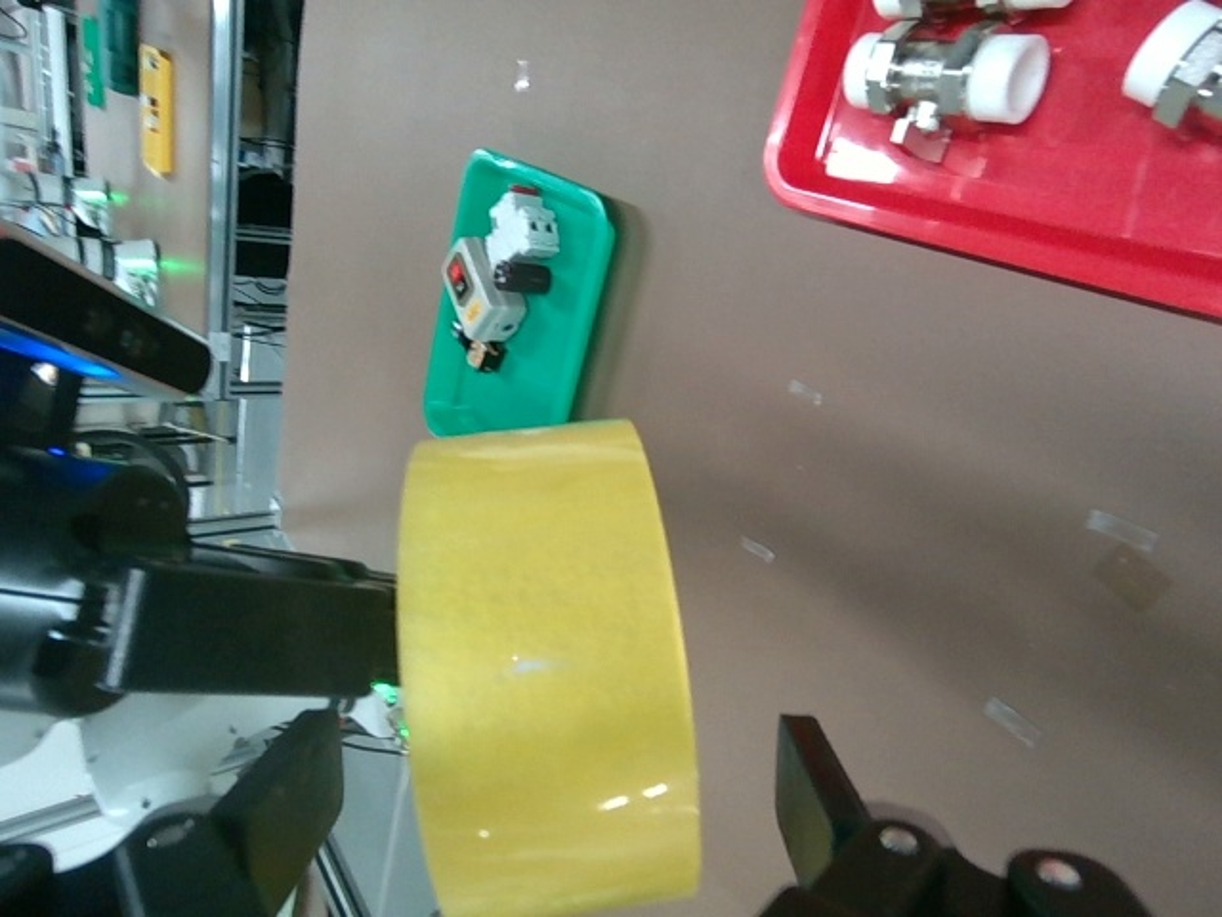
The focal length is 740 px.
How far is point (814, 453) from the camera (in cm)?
52.6
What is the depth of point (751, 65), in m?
0.543
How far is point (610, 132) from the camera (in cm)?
66.7
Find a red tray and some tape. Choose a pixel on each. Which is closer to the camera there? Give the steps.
Red tray: at (1093, 195), depth ≈ 37.8 cm
Tape: at (541, 639), depth ≈ 13.0 cm
Depths: 13.0 < 37.8
Closer to the camera: tape
